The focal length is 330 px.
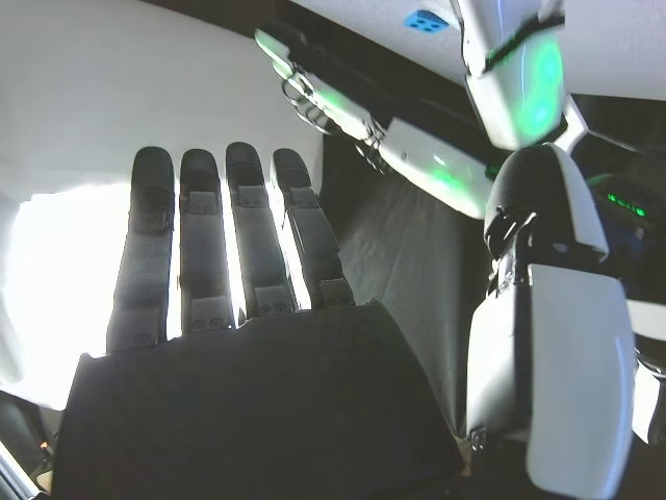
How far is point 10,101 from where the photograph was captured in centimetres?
37.4

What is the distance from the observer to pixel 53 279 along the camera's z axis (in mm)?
525

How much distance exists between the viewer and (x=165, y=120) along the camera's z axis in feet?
1.60

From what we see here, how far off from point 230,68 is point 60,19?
21.2 cm

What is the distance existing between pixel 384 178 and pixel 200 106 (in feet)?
1.37

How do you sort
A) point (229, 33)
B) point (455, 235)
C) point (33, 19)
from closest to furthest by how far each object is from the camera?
point (33, 19), point (229, 33), point (455, 235)

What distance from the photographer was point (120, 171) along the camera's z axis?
485mm

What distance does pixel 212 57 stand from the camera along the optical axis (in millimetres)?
482

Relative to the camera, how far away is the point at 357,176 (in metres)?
0.80

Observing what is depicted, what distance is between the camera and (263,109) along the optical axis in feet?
1.88

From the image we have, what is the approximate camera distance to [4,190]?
417 millimetres

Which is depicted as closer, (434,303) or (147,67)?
(147,67)

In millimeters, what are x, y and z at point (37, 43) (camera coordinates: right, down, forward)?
(-350, -253, 364)

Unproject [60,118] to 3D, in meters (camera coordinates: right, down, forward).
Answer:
(-0.359, -0.184, 0.411)

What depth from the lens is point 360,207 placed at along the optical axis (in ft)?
2.74

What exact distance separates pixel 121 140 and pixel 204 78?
15.3 cm

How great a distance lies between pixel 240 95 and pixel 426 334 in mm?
683

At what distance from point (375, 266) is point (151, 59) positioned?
0.63 m

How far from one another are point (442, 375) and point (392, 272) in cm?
30.5

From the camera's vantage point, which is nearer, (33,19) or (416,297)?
(33,19)

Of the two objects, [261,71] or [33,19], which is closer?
[33,19]

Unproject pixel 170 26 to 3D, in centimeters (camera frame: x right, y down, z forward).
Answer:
(-22.6, -31.5, 43.1)

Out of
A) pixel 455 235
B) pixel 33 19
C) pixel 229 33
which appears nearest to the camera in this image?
pixel 33 19
